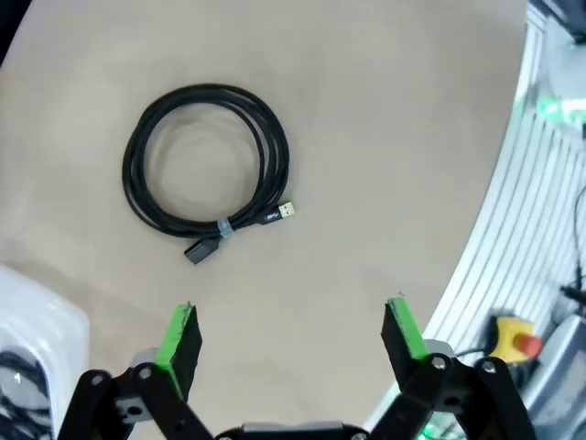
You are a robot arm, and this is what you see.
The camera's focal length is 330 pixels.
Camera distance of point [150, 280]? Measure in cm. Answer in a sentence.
That's 31.5 cm.
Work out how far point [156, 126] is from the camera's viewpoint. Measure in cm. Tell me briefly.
Roughly 29.3 cm from the viewpoint.
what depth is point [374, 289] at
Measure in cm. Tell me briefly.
Approximately 33.5 cm.
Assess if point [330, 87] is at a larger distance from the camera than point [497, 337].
nope
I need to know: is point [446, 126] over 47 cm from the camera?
nope
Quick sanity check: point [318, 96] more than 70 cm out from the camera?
nope
